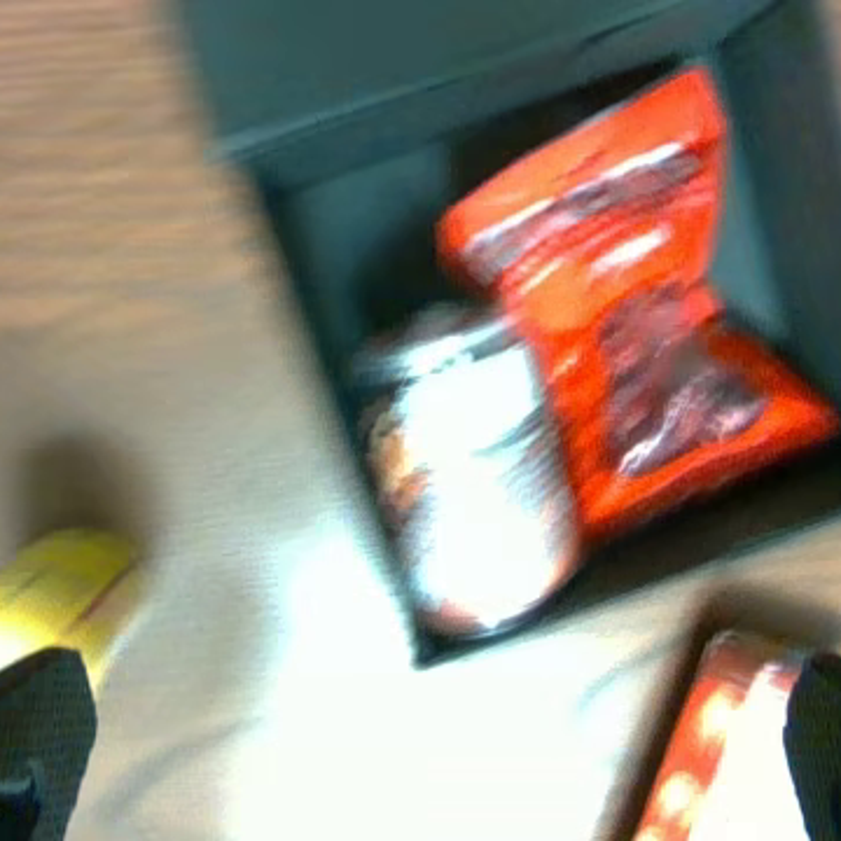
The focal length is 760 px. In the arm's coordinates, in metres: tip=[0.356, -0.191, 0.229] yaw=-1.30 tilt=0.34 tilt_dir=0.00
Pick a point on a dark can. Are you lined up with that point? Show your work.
Dark can: pixel (456, 424)
Spot straight below the gripper: (383, 454)
Error right in the picture ~ 0.023 m
Error up in the picture ~ 0.012 m
Picture right, in the arm's axes = (cos(yaw), sin(yaw)) = (cos(-1.30), sin(-1.30)) = (0.267, -0.964)
Picture up, in the arm's axes = (-sin(yaw), cos(yaw)) = (0.964, 0.267)
Move = error right * picture right + error up * picture up = 0.023 * (0.267, -0.964) + 0.012 * (0.964, 0.267) = (0.018, -0.019) m
New position = tip + move = (0.356, -0.191) + (0.018, -0.019) = (0.374, -0.210) m
Length of the move = sqrt(0.018**2 + (-0.019)**2) = 0.026 m
Lined up (within 0.02 m)? 0.026 >= 0.02, so no
